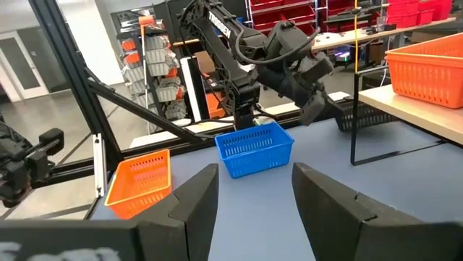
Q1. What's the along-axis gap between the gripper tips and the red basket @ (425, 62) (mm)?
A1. 200

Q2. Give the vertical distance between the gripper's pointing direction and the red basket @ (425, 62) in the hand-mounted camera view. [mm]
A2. 35 up

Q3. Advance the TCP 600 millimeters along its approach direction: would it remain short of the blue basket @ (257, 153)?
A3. no

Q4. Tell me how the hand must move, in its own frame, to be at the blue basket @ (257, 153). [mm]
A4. 39 to the right / 144 down / 315 forward

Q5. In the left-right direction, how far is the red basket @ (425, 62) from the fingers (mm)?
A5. 225 to the right

